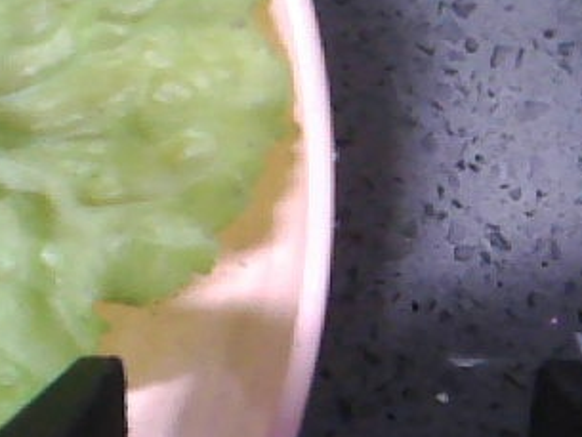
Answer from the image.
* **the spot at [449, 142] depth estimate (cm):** 14
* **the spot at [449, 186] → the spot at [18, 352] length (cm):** 7
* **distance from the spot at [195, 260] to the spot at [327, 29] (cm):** 4
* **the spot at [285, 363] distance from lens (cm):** 13
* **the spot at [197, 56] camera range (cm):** 14
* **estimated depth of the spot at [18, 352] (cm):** 15
